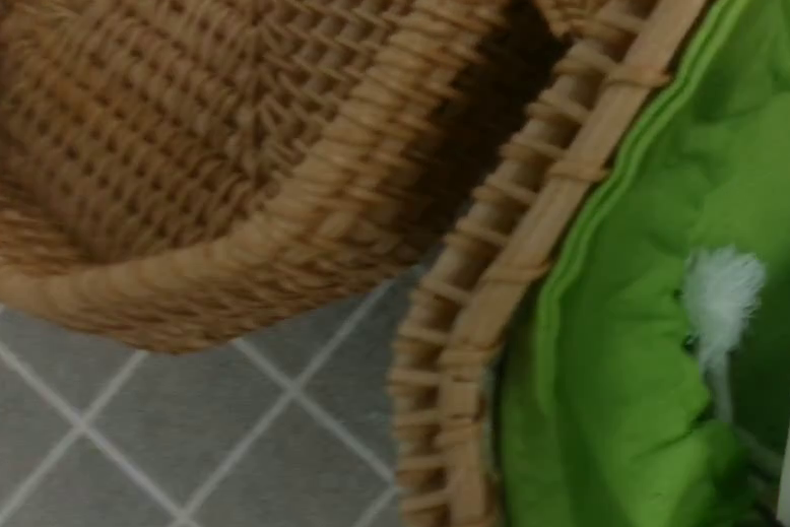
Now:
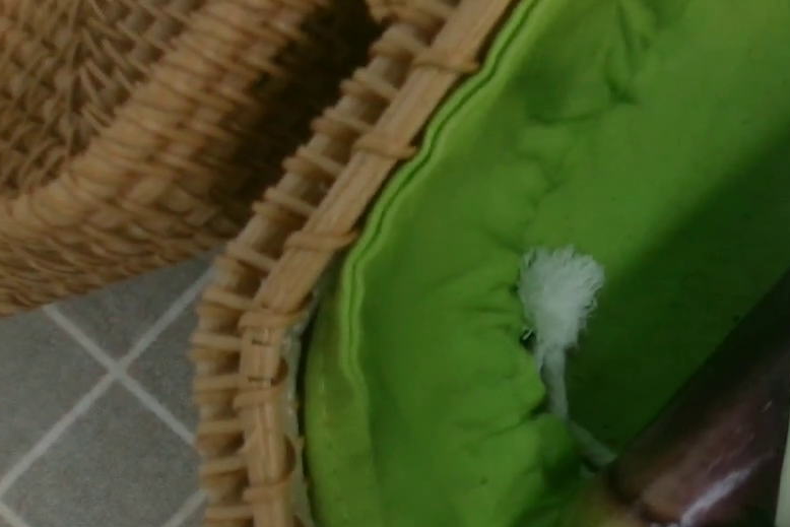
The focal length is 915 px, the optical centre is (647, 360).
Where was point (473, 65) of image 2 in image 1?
[665, 78]
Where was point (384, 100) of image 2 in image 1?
[575, 122]
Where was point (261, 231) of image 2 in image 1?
[454, 263]
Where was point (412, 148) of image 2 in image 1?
[605, 171]
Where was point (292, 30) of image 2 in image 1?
[471, 53]
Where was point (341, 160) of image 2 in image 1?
[533, 188]
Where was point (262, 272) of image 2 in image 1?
[458, 306]
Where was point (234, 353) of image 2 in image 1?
[432, 388]
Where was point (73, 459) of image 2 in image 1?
[256, 477]
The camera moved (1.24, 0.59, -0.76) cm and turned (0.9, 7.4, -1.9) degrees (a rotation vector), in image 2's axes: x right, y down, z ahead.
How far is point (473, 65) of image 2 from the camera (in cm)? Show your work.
Match in image 1: (665, 78)
Lens distortion: small
Corrected for the turn = (665, 78) rotated by (-0.9, -7.4, 1.9) degrees = (556, 91)
Shift in x = 556 - 473 = 83 px
Pixels from centre = 556 - 647 = -91 px
Depth = (focal length * move right - pixels from centre * move ahead) / shift = (915 * 1.24 - (-91) * (-0.76)) / 83 = (1134.6 - 69.16) / 83 = 1065.44 / 83 = 12.8 cm
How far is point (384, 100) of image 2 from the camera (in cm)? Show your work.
Match in image 1: (575, 122)
Lens distortion: small
Corrected for the turn = (575, 122) rotated by (-0.9, -7.4, 1.9) degrees = (463, 129)
Shift in x = 463 - 384 = 79 px
Pixels from centre = 463 - 647 = -184 px
Depth = (focal length * move right - pixels from centre * move ahead) / shift = (915 * 1.24 - (-184) * (-0.76)) / 79 = (1134.6 - 139.84) / 79 = 994.76 / 79 = 12.6 cm
